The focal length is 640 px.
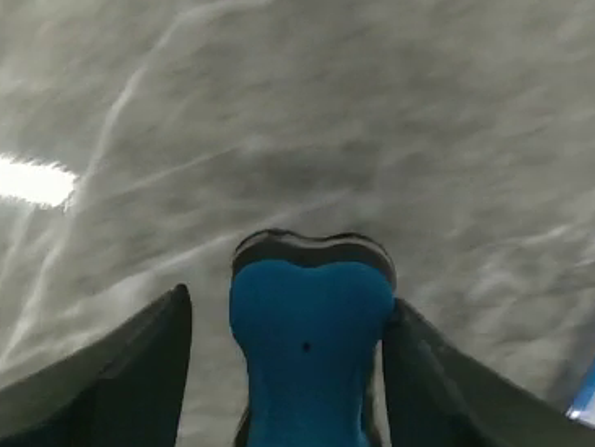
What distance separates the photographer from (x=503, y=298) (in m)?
0.248

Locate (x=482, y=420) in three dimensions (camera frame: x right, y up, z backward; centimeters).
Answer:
(2.3, -2.4, -7.8)

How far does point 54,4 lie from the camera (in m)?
0.183

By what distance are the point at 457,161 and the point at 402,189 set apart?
2.2 cm

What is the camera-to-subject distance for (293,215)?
0.219m

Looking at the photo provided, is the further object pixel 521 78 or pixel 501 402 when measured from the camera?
pixel 521 78

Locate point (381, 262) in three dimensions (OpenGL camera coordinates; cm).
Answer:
(1.8, -0.8, -13.7)

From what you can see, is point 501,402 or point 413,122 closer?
point 501,402

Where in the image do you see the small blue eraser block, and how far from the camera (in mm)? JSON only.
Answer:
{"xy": [306, 394], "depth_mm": 139}

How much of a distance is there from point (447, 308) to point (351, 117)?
8.6cm

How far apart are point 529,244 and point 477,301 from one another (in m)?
0.029

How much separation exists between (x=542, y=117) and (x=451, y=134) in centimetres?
3.4

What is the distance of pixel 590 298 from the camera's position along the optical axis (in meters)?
0.255

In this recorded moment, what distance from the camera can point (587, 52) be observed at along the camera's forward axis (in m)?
0.218

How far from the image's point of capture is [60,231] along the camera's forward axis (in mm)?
207

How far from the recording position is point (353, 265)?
0.131m

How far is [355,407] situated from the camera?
14.0 cm

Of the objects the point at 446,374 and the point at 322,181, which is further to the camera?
the point at 322,181
